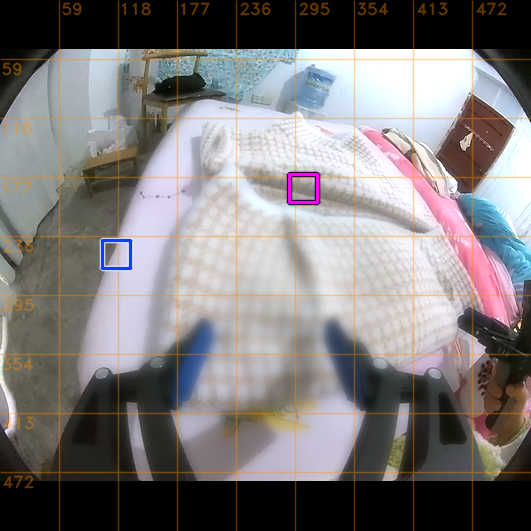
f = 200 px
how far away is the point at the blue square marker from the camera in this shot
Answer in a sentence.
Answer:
The point at the blue square marker sits about 147 mm away.
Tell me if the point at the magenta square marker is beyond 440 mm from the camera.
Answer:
no
